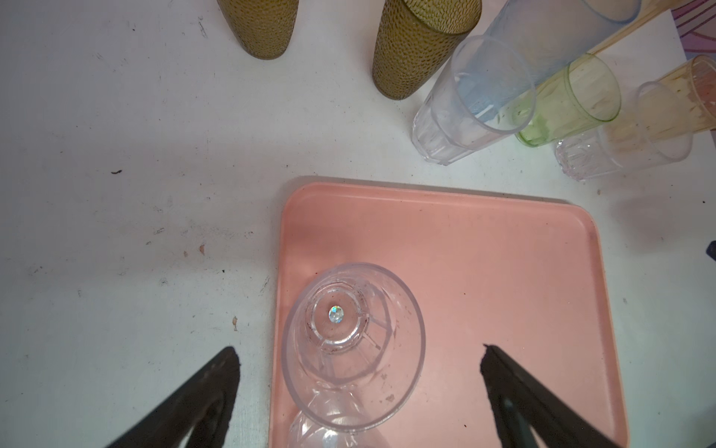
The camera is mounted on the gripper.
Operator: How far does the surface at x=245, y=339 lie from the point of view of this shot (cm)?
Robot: 20.8 cm.
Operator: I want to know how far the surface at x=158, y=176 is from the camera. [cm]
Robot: Maybe 21.1 cm.
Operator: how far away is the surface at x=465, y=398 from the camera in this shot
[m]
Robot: The camera is 0.245 m from the surface at x=465, y=398.
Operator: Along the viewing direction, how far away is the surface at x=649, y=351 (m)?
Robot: Maybe 0.321 m.
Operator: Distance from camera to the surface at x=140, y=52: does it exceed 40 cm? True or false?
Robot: False.
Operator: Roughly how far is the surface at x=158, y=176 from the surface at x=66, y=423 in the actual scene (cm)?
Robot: About 17.3 cm apart.
